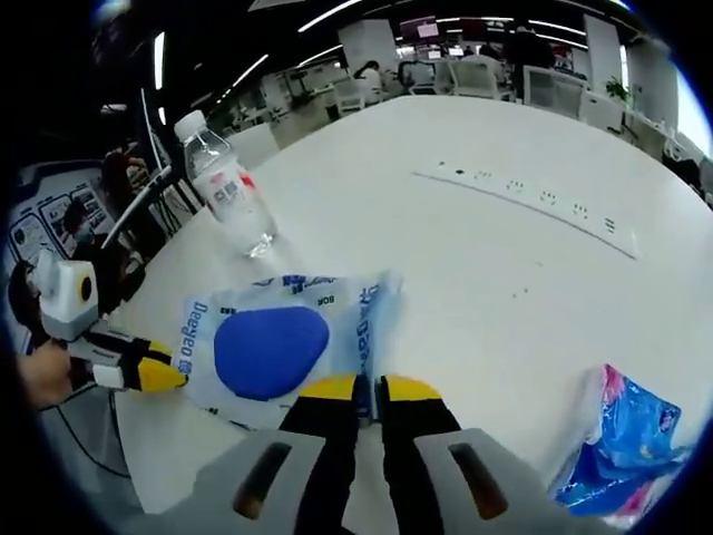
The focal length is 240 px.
Which would the camera see as farther away: the point at (240, 337) or the point at (328, 229)?
=> The point at (328, 229)
Which would the camera see as farther away: the point at (505, 116) or the point at (335, 396)?
=> The point at (505, 116)
Which would the camera see as farther away: the point at (260, 301) or the point at (270, 87)?
=> The point at (270, 87)
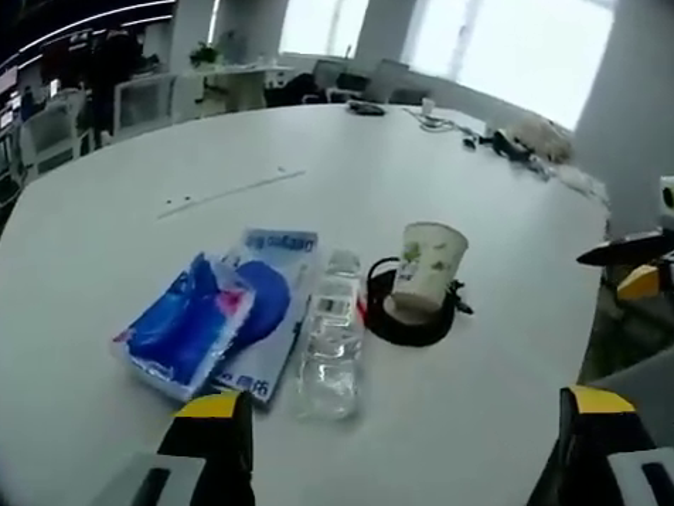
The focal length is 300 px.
Which would the camera see as farther away: the thin white strip at pixel (231, 192) or the flat blue packet at pixel (262, 308)?
=> The thin white strip
Which would the camera see as farther away: the paper cup at pixel (422, 268) or the blue tissue pack at pixel (184, 333)?
=> The paper cup
Which would the camera see as farther away: the point at (602, 190) or the point at (241, 50)?
=> The point at (241, 50)
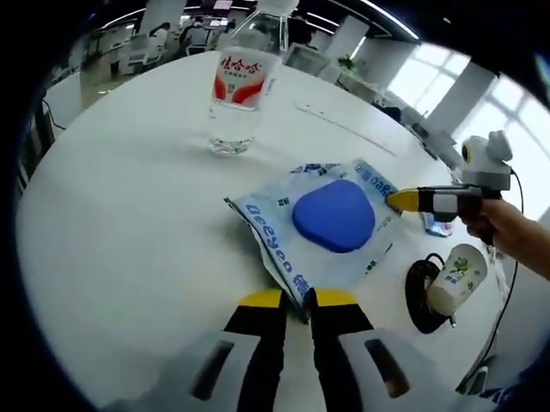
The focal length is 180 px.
Which would the camera see as farther away: the flat plastic packet at pixel (330, 223) or the point at (174, 312)?
=> The flat plastic packet at pixel (330, 223)
Which would the camera see as farther away: the point at (413, 274) or the point at (177, 268)?
=> The point at (413, 274)
Which would the camera see as farther away: the point at (270, 252) or the point at (235, 212)?
=> The point at (235, 212)
